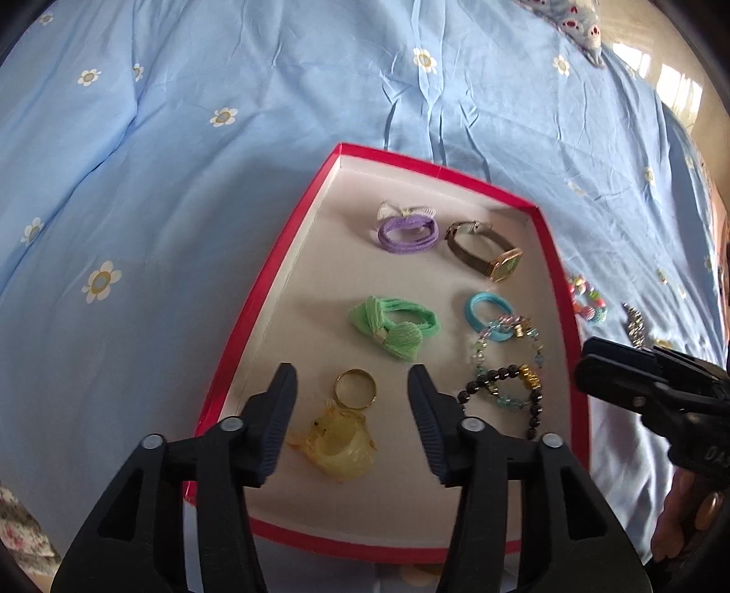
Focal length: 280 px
Find the distance between the red tray seen at column 273, row 282 and the camera.
I'd estimate 15.4 centimetres.
Judge whether the surface at column 276, row 200 lies more than 12 centimetres away from the camera. Answer yes or no.
yes
In terms of distance to the camera, which is greater: the surface at column 426, row 484 or the surface at column 387, row 343?
The surface at column 387, row 343 is further away.
camera to the surface at column 270, row 430 distance pls
Looks like 7.8 centimetres.
Camera-to-surface at column 518, row 200 range?
23.4 centimetres from the camera.
Which lies at a shorter distance from the camera: the surface at column 476, row 377 or the surface at column 239, row 256?
That would be the surface at column 476, row 377.
What's the straight distance from the surface at column 476, row 377 over to the red tray seen at column 273, row 282?
approx 13.1 centimetres
